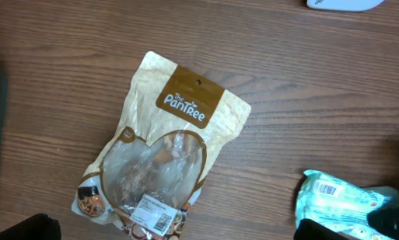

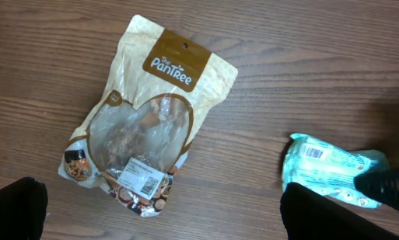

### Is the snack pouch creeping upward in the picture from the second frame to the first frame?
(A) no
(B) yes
A

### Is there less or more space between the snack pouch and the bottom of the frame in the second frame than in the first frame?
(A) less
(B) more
B

